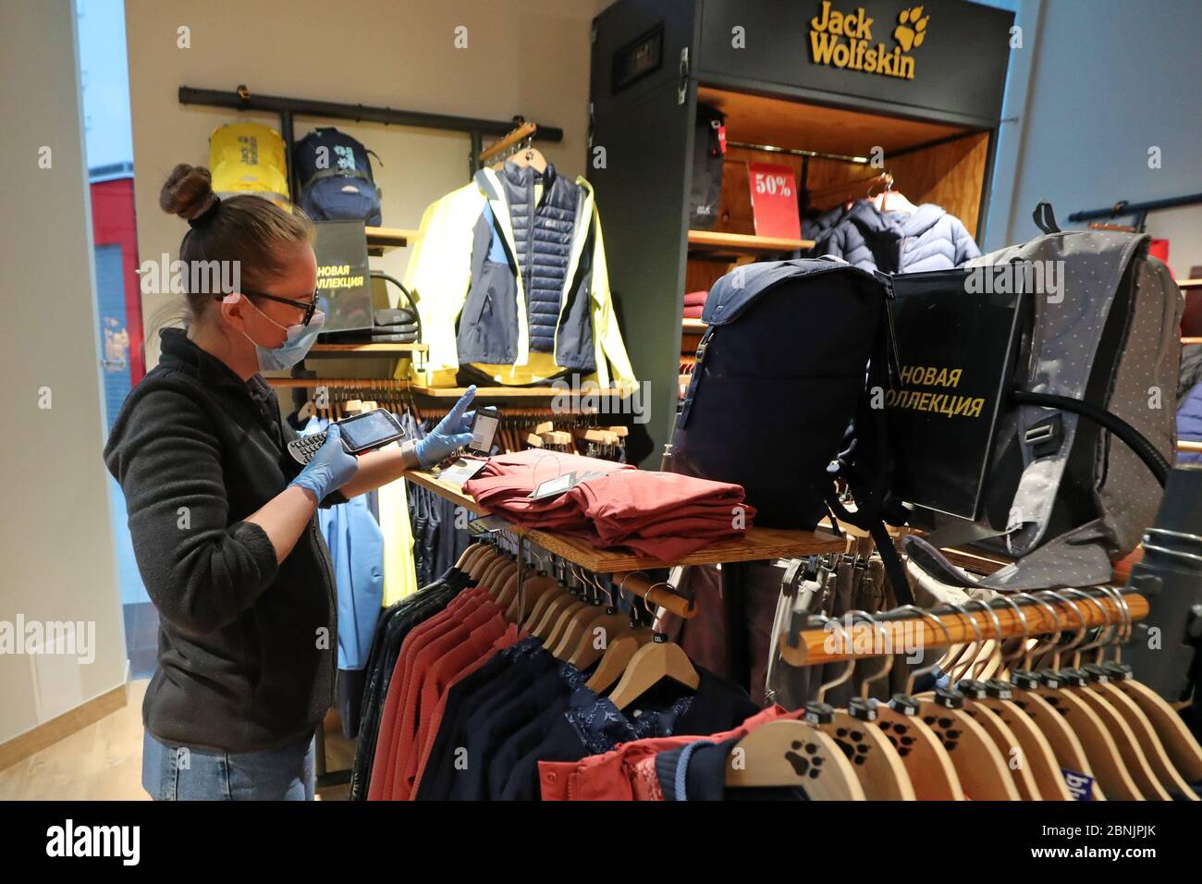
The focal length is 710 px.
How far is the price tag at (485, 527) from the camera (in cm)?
130.5
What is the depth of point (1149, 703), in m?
0.88
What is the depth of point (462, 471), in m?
1.57
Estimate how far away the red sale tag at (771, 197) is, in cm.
311.7
